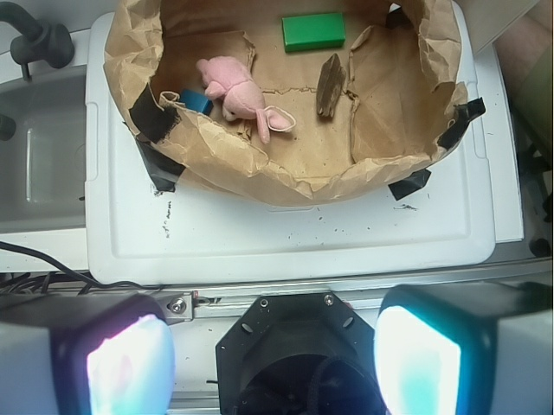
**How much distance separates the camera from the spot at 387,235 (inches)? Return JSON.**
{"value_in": 11}

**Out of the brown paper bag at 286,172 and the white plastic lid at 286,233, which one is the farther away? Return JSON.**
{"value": "white plastic lid"}

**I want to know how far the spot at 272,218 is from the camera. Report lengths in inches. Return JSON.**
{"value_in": 11}

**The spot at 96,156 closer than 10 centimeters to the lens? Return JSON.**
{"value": false}

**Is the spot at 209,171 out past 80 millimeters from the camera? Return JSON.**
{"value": true}

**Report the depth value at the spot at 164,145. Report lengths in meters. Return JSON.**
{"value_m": 0.19}

